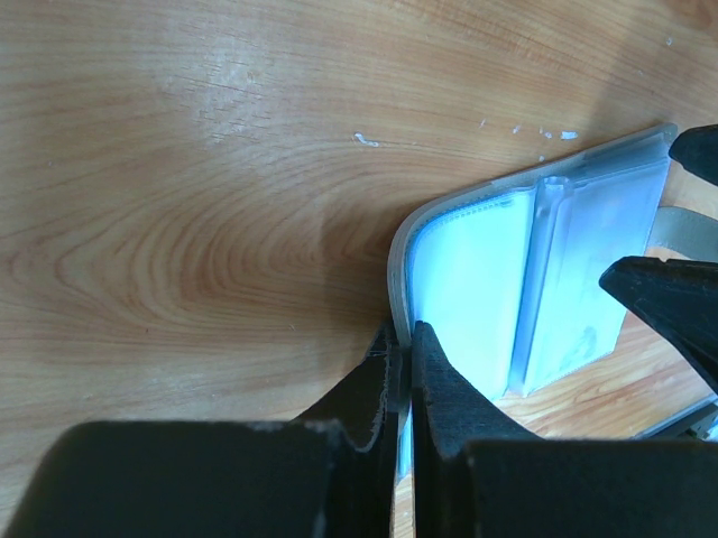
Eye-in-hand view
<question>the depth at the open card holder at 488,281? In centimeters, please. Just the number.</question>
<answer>15.6</answer>
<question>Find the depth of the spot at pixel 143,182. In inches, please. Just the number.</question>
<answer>3.8</answer>
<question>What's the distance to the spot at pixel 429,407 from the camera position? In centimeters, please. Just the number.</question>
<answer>8.2</answer>
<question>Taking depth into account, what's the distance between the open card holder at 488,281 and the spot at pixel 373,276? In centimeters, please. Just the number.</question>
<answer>4.2</answer>
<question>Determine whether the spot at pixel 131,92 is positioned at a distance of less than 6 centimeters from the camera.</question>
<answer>No</answer>
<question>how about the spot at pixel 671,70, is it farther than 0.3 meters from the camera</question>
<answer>No</answer>
